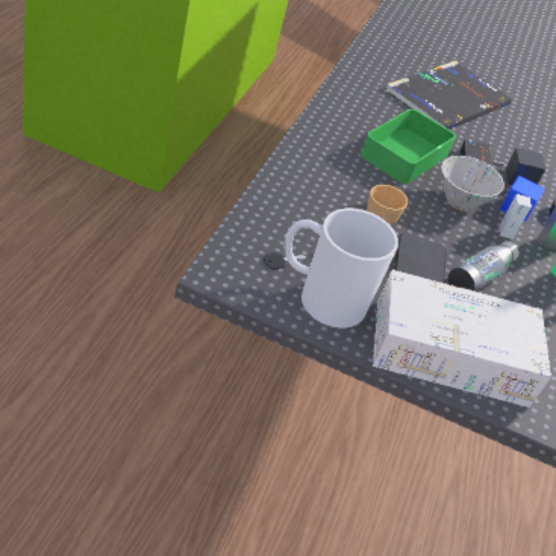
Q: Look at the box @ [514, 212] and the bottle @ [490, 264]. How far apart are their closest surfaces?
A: 5.1 cm
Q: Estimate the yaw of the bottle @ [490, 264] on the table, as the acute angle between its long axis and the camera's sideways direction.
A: 44°
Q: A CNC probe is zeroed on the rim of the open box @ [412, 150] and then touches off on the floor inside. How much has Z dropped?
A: 3.8 cm
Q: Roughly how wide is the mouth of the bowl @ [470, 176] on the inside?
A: 9.5 cm
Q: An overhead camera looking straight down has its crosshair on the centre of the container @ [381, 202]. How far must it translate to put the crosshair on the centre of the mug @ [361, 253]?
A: 22.4 cm
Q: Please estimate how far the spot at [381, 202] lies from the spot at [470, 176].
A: 16.7 cm
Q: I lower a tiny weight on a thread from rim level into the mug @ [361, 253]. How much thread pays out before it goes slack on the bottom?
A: 11.8 cm
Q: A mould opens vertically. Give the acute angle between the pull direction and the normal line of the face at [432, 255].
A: 0°
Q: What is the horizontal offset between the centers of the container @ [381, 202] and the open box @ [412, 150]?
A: 17.2 cm
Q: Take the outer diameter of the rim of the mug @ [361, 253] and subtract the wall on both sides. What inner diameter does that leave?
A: 8.6 cm
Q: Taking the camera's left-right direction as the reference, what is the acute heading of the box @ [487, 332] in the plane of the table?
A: 8°
